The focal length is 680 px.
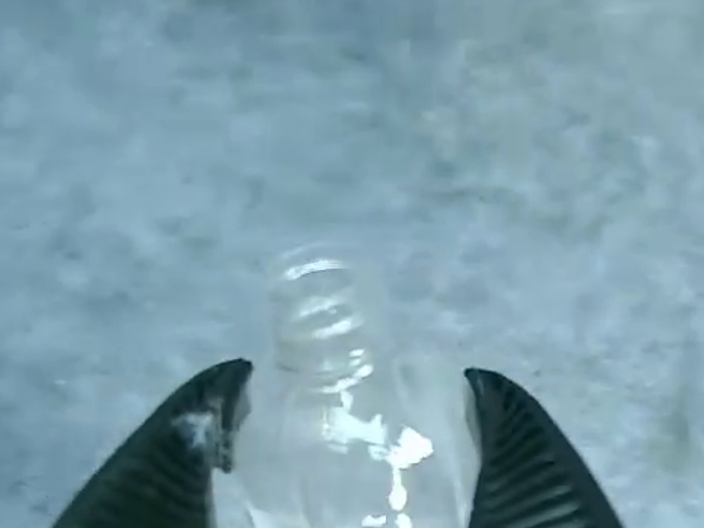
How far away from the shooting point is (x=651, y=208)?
0.176m

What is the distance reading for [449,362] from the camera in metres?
0.198

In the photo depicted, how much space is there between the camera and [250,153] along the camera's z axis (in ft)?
0.577

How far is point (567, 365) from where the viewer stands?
0.644ft

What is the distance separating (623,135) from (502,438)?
0.100 m

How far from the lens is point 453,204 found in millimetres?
179

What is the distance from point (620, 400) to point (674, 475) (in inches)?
1.36

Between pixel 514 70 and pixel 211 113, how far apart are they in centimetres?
7.6

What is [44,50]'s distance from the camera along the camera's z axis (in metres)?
0.168

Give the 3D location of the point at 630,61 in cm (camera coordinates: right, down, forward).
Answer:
(6.8, -4.9, 16.2)

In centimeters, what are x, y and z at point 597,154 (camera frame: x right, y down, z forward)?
(6.3, -2.8, 17.2)

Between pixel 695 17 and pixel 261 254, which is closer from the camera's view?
pixel 695 17

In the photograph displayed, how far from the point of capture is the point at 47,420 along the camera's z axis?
211 mm

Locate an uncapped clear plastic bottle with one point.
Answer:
[333, 424]

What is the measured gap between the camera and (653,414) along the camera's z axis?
0.202 meters

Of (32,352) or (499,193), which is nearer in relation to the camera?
(499,193)

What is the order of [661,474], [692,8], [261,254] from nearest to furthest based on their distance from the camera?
[692,8] → [261,254] → [661,474]

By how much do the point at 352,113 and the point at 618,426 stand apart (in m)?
0.123
